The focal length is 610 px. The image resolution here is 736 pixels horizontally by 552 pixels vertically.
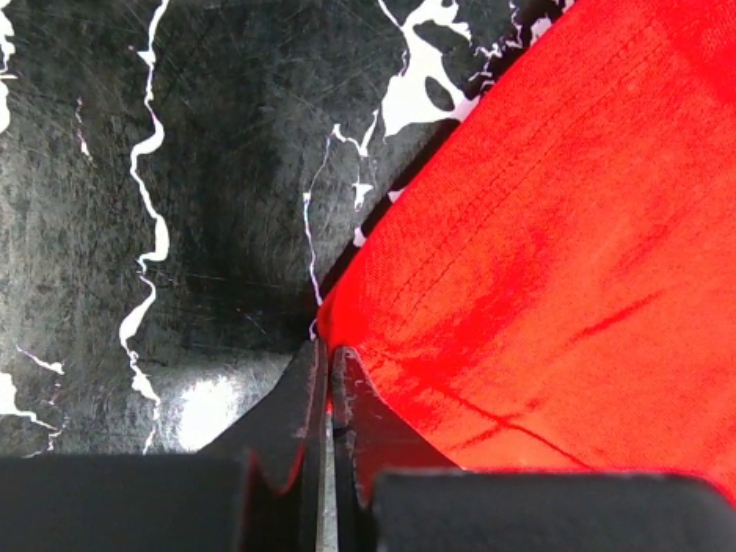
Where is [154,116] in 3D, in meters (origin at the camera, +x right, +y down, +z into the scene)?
(-0.045, -0.033, 0.126)

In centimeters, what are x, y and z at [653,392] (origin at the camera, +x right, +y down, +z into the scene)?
(8.7, 3.6, 19.0)

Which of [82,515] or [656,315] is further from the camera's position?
[656,315]

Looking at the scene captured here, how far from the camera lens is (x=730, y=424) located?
8.05 inches

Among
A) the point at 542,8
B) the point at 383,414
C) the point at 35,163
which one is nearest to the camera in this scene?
the point at 383,414

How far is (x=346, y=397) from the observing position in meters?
0.11

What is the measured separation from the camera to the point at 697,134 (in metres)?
0.16

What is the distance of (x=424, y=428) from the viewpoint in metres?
0.17

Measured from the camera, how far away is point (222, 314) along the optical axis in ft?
0.47

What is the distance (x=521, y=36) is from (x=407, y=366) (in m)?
0.09

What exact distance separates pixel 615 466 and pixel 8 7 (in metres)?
0.20

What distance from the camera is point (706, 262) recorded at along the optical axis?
178 millimetres

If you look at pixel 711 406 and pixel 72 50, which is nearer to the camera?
pixel 72 50

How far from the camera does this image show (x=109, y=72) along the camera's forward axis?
0.395ft

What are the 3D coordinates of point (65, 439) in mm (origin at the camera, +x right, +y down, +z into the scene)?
(-73, 39, 142)

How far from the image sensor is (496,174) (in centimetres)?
15.1

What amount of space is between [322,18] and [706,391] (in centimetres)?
16.2

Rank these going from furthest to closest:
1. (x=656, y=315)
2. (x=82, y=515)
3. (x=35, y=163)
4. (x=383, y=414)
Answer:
(x=656, y=315) → (x=35, y=163) → (x=383, y=414) → (x=82, y=515)

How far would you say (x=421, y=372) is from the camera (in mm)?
162

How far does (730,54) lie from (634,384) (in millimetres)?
94

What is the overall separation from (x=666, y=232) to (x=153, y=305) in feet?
0.45

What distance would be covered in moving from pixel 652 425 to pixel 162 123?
169 millimetres

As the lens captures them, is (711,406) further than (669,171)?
Yes
